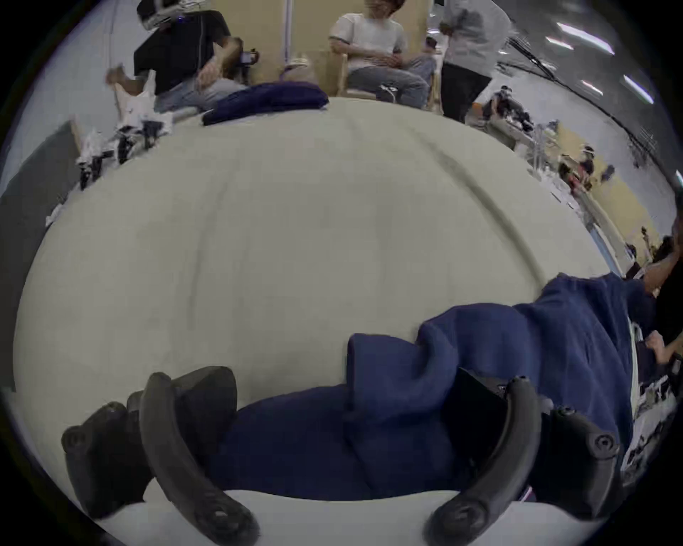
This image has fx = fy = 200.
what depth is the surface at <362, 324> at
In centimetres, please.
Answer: The surface at <362, 324> sits about 10.2 cm away.
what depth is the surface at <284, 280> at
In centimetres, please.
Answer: The surface at <284, 280> sits about 11.4 cm away.
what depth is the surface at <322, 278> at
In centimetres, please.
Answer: The surface at <322, 278> sits about 11.6 cm away.
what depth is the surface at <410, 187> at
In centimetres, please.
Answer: The surface at <410, 187> sits about 17.9 cm away.
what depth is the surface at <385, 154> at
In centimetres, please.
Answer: The surface at <385, 154> sits about 22.4 cm away.
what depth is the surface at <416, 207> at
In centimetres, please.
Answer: The surface at <416, 207> sits about 16.1 cm away.
